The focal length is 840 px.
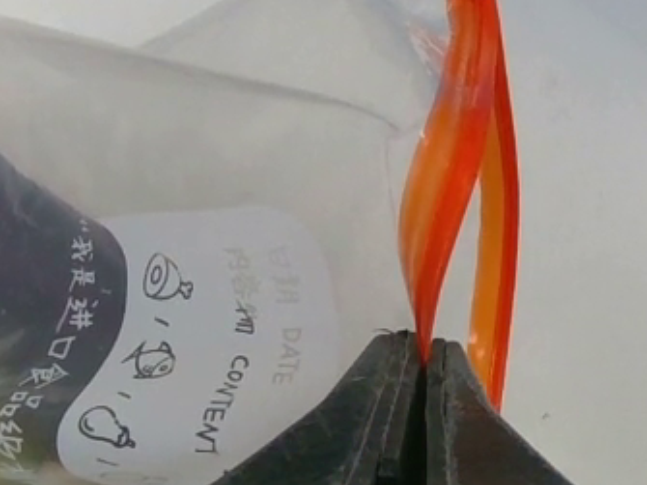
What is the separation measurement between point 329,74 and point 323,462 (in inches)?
13.24

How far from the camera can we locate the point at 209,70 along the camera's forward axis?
15.23 inches

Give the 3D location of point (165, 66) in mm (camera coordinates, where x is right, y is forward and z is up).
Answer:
(-67, 381, 76)

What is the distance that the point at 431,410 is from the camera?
0.11 meters

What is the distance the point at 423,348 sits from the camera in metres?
0.14

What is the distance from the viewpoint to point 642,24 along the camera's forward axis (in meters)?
0.47

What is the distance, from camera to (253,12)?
0.40 metres

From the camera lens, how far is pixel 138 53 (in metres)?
0.38

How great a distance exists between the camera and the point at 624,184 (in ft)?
1.42

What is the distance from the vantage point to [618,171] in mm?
435

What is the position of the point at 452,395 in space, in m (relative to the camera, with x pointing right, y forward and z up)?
(0.018, 0.112, -0.021)

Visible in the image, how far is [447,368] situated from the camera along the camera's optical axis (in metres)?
0.12

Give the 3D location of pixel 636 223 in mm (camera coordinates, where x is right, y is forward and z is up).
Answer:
(167, 428, 10)
